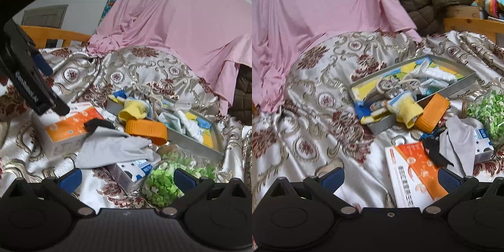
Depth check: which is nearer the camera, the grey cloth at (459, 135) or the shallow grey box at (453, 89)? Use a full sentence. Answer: Depth-wise, of the grey cloth at (459, 135) and the shallow grey box at (453, 89), the nearer is the grey cloth.
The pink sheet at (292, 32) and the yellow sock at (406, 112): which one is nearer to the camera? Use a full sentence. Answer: Between the pink sheet at (292, 32) and the yellow sock at (406, 112), the one that comes first in depth is the yellow sock.
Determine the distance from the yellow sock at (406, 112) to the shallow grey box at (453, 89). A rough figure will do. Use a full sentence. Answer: Measured point to point, the yellow sock at (406, 112) and the shallow grey box at (453, 89) are 0.17 metres apart.
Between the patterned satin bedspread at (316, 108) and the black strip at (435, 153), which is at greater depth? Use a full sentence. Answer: Of the patterned satin bedspread at (316, 108) and the black strip at (435, 153), the more distant from the viewpoint is the patterned satin bedspread.
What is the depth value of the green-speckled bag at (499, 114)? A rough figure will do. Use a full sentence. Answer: The photo places the green-speckled bag at (499, 114) at a depth of 0.21 metres.
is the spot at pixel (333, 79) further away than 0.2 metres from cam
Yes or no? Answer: Yes
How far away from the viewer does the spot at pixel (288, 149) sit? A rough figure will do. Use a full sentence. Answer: Along the camera's viewing axis, the spot at pixel (288, 149) is 0.23 metres out.
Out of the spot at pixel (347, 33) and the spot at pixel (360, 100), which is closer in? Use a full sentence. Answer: The nearer to the camera, of the spot at pixel (347, 33) and the spot at pixel (360, 100), is the spot at pixel (360, 100).
